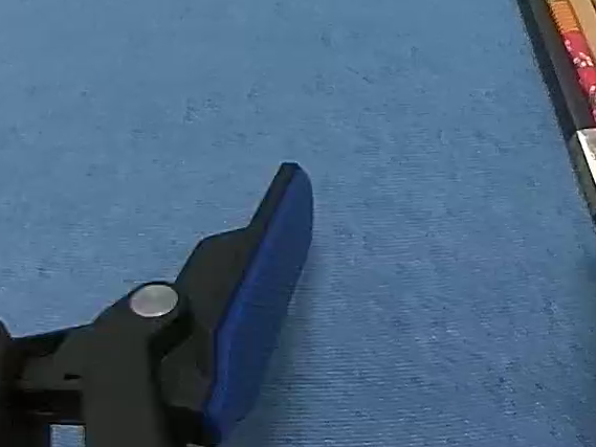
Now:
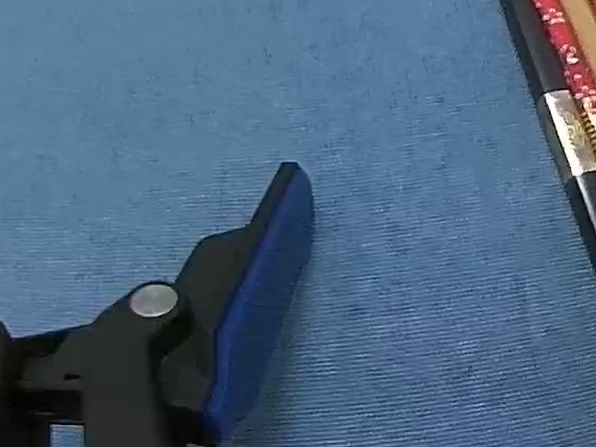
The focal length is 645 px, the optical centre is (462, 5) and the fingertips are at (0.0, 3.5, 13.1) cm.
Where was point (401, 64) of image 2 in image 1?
[445, 97]
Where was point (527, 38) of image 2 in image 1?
[559, 79]
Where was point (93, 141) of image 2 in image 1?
[135, 151]
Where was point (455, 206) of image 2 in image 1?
[494, 229]
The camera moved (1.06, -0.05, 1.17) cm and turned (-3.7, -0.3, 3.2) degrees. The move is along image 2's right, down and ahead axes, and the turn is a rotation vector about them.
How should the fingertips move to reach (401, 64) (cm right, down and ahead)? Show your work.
Same point in image 1: (445, 97)
Lens distortion: small
Corrected for the turn = (445, 97) rotated by (3.7, 0.3, -3.2) degrees = (452, 56)
Parallax in x = 452 - 401 = 51 px
Pixels from centre = 452 - 462 = -10 px
Depth = (focal length · move right - pixels from centre · move ahead) / parallax = (645 · 1.06 - (-10) · 1.17) / 51 = (683.7 - (-11.7)) / 51 = 695.4 / 51 = 13.6 cm
Right of the camera = (x - centre x) · depth / focal length = (401 - 462) · 13.6 / 645 = -1.3 cm
Down from the camera = (y - centre y) · depth / focal length = (64 - 5) · 13.6 / 645 = 1.2 cm
Offset = (right, down, depth) - fingertips = (-1.3, 1.2, 13.6) - (0.0, 3.5, 13.1) = (-1.3, -2.3, 0.5) cm
Would the fingertips close on that exact spot? no
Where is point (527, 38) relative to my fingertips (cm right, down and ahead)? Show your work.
Same point in image 1: (559, 79)
Lens distortion: small
Corrected for the turn = (559, 79) rotated by (3.7, 0.3, -3.2) degrees = (565, 32)
Parallax in x = 565 - 527 = 38 px
Pixels from centre = 565 - 462 = 103 px
Depth = (focal length · move right - pixels from centre · move ahead) / parallax = (645 · 1.06 - 103 · 1.17) / 38 = (683.7 - 120.51) / 38 = 563.19 / 38 = 14.8 cm
Right of the camera = (x - centre x) · depth / focal length = (527 - 462) · 14.8 / 645 = 1.5 cm
Down from the camera = (y - centre y) · depth / focal length = (38 - 5) · 14.8 / 645 = 0.8 cm
Offset = (right, down, depth) - fingertips = (1.5, 0.8, 14.8) - (0.0, 3.5, 13.1) = (1.5, -2.7, 1.7) cm
Would the fingertips close on that exact spot? no
